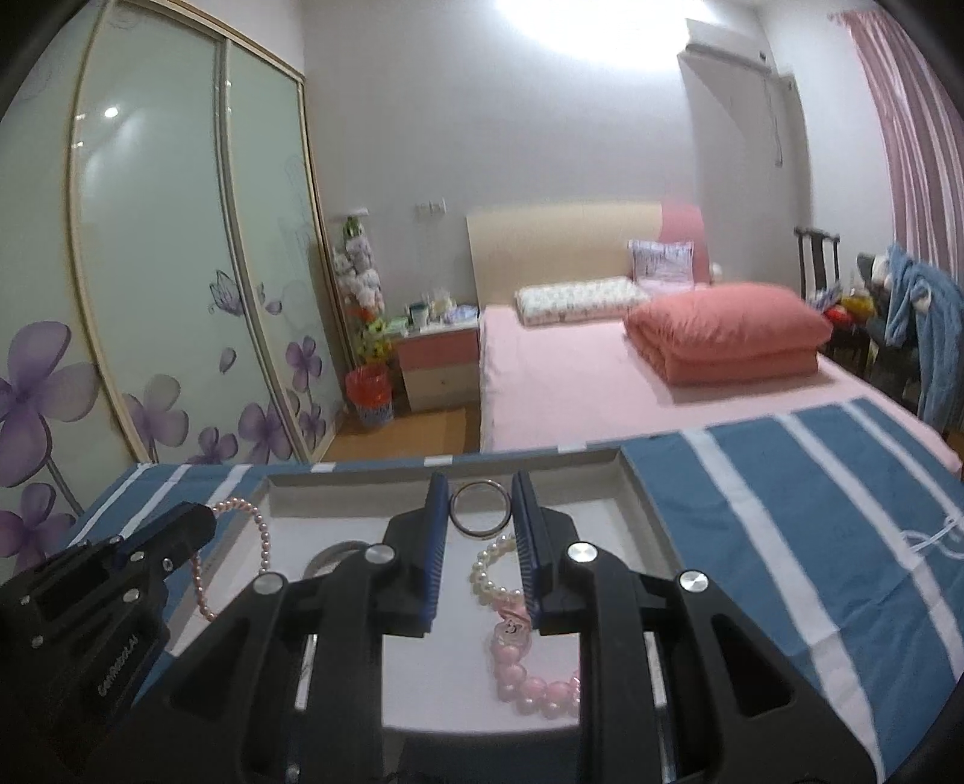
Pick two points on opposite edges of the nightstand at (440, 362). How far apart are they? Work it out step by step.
Actual span: about 45.0 cm
Edges: (435, 325), (446, 406)
Span in pixels = sqrt((446 - 435)^2 + (406 - 325)^2) = 82 px
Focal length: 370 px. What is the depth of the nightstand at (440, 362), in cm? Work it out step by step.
Distance = focal length * actual span / span in pixels = 370 * 45.0 / 82 = 203.0 cm
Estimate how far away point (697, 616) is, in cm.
5.4
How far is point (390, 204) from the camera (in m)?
1.899
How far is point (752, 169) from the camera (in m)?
1.672
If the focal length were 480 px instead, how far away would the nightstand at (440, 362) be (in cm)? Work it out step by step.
Distance = focal length * actual span / span in pixels = 480 * 45.0 / 82 = 263.4 cm
